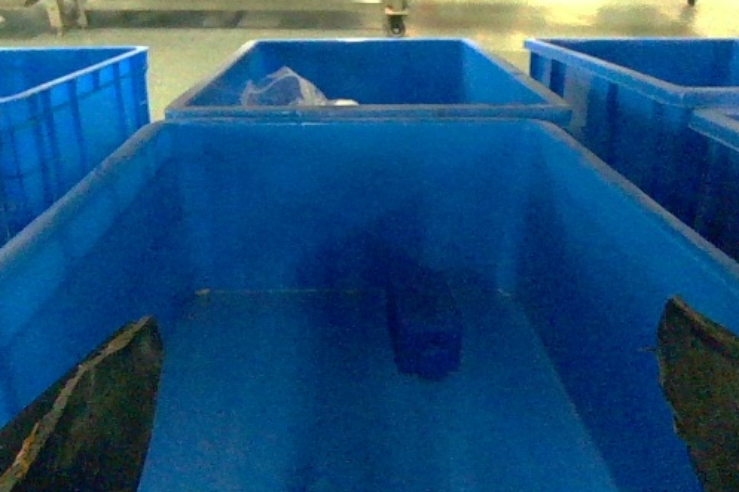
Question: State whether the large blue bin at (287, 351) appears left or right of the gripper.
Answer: That's left.

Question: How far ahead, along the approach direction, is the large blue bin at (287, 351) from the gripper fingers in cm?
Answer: Looks like 26.4 cm.

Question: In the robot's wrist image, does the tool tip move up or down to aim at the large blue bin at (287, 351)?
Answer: Move down in the image.

